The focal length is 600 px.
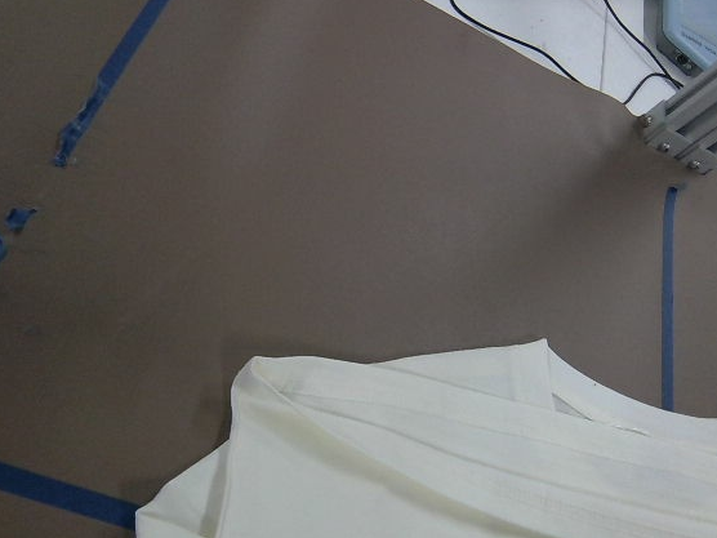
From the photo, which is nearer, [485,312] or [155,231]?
[155,231]

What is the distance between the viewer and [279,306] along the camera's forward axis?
32.1 centimetres

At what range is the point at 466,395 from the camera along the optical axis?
1.115ft

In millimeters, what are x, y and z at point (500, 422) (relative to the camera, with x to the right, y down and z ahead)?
(82, 88, 341)

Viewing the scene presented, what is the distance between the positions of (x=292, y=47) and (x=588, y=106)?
24.9cm

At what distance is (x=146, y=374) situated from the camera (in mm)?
283

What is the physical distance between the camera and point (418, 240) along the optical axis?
1.223 feet

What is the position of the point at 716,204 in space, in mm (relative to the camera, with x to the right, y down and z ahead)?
(302, -54, 503)

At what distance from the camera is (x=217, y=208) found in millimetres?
331

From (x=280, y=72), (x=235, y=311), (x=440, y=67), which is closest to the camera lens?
(x=235, y=311)

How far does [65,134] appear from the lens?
0.32 m

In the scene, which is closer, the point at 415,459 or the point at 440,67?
the point at 415,459

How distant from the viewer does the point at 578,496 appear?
341mm

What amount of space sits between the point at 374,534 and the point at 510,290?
0.17 metres

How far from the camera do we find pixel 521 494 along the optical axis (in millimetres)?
328

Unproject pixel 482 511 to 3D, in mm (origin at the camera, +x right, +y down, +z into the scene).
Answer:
(66, 129, 315)

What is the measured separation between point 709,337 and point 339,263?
289 mm

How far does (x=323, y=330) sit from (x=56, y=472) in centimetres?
14.1

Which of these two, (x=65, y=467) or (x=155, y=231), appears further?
(x=155, y=231)

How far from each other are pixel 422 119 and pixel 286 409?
0.22 metres

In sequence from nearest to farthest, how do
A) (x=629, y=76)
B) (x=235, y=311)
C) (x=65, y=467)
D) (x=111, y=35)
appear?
(x=65, y=467), (x=235, y=311), (x=111, y=35), (x=629, y=76)

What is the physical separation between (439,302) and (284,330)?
0.10m

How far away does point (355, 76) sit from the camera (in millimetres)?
409
